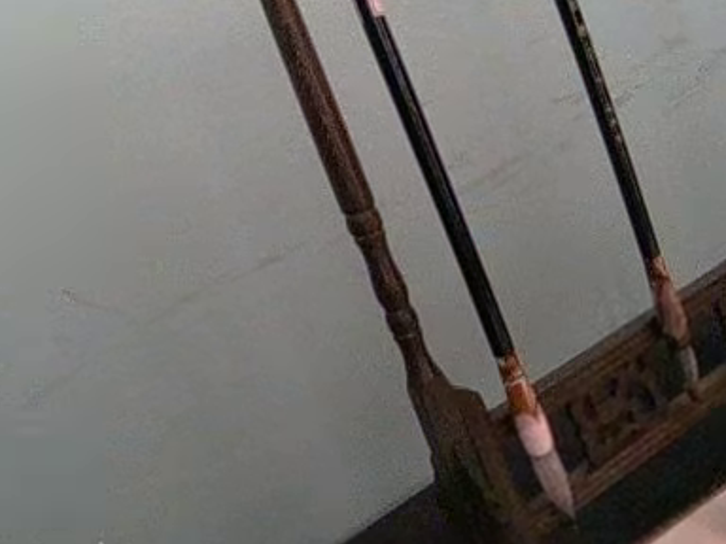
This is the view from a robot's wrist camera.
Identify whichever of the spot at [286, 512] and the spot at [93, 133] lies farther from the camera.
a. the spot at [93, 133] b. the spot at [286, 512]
b
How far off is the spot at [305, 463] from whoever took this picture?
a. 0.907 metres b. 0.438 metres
b
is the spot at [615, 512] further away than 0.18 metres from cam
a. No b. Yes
b
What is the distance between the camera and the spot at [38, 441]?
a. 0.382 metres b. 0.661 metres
a
